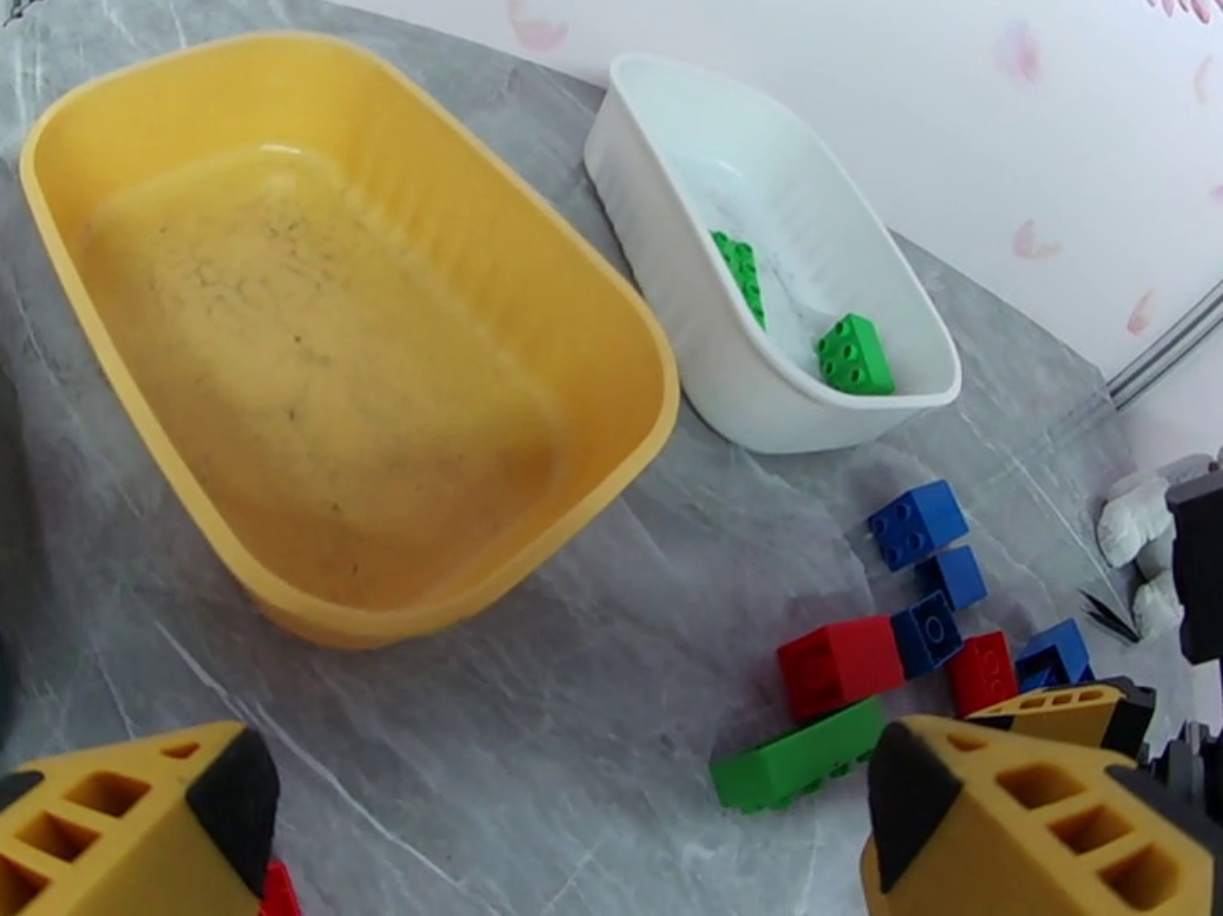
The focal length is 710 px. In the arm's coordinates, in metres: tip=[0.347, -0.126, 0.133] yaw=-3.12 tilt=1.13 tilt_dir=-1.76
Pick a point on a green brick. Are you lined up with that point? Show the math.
Green brick: at (784, 769)
Where the gripper would land if lowered straight down: (412, 804)
Offset right in the image ≈ 0.116 m
Offset up in the image ≈ 0.011 m
Image right, in the arm's axes = (cos(yaw), sin(yaw)) = (cos(-3.12), sin(-3.12)) = (-1.000, -0.022)
Image up, in the arm's axes = (-sin(yaw), cos(yaw)) = (0.022, -1.000)
Move = offset right × image right + offset up × image up = 0.116 × (-1.000, -0.022) + 0.011 × (0.022, -1.000) = (-0.116, -0.014) m
Goal = tip + move = (0.347, -0.126) + (-0.116, -0.014) = (0.231, -0.140) m
Distance to move = √((-0.116)² + (-0.014)²) = 0.117 m
Lined up (within 0.02 m)? 0.117 ≥ 0.02, so no
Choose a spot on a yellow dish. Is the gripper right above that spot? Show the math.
Yellow dish: at (379, 369)
Where the gripper would land if lowered straight down: (412, 804)
Offset right in the image ≈ -0.029 m
Offset up in the image ≈ 0.153 m
Image right, in the arm's axes = (cos(yaw), sin(yaw)) = (cos(-3.12), sin(-3.12)) = (-1.000, -0.022)
Image up, in the arm's axes = (-sin(yaw), cos(yaw)) = (0.022, -1.000)
Move = offset right × image right + offset up × image up = -0.029 × (-1.000, -0.022) + 0.153 × (0.022, -1.000) = (0.032, -0.152) m
Goal = tip + move = (0.347, -0.126) + (0.032, -0.152) = (0.379, -0.278) m
Distance to move = √(0.032² + (-0.152)²) = 0.155 m
Lined up (within 0.02 m)? 0.155 ≥ 0.02, so no
